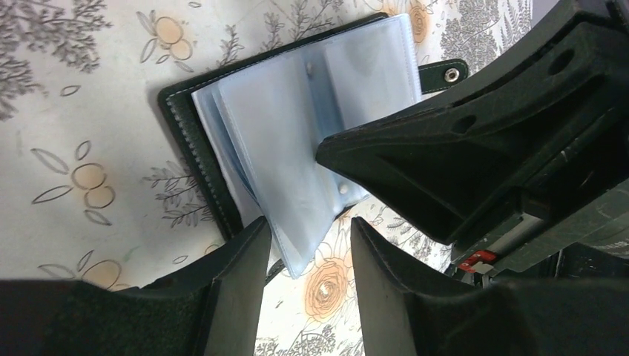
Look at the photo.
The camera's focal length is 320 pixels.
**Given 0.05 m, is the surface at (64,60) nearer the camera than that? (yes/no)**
No

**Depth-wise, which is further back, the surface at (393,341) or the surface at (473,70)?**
surface at (473,70)

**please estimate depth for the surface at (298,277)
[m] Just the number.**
0.172

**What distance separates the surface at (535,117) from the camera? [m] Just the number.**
0.105

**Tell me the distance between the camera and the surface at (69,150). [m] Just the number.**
0.103

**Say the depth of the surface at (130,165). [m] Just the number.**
0.117

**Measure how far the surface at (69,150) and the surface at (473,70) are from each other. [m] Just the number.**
0.348

